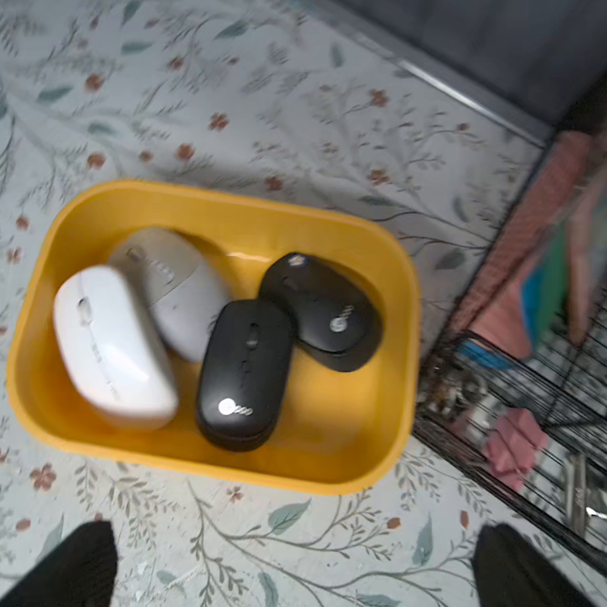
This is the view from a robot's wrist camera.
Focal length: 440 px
If the gripper were lined up over the black mouse at (334, 314) but meant to reach the white mouse at (112, 350), which way should it shift in the image, right or left? Answer in JSON.

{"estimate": "left"}

If a tracker's offset is estimated x minus true x (rightward positive), and it put the estimate on the white mouse at (112, 350) when the truth was the black mouse at (334, 314), is the offset negative or positive? Answer in JSON.

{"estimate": "negative"}

